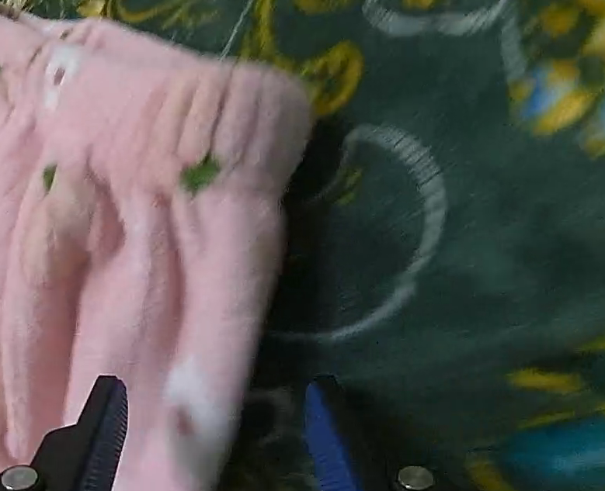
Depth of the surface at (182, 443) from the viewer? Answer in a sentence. Its depth is about 127 millimeters.
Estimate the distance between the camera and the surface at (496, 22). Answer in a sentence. I'd say 119 millimeters.
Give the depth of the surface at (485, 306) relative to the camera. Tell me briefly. Looks like 114 millimeters.
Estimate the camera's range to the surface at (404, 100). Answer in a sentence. I'd estimate 132 millimeters.
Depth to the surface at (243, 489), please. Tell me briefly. 141 millimeters, roughly.
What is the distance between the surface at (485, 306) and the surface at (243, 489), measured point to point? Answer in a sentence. I'd say 95 millimeters.
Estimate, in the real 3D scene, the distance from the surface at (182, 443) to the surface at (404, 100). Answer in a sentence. They're about 118 millimeters apart.
